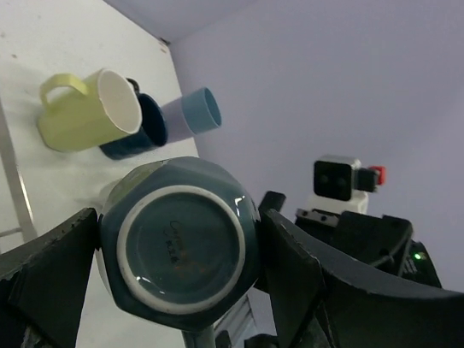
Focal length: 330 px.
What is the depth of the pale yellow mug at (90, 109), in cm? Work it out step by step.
Physical size ≈ 12.0 cm
Opposite edges: (41, 115), (139, 105)
Size in the image = √((139 − 41)² + (115 − 105)²) = 99 px
Distance = focal length × physical size / size in the image = 330 × 12.0 / 99 = 40.0 cm
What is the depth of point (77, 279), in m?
0.12
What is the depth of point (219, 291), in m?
0.12
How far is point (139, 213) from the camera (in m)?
0.12
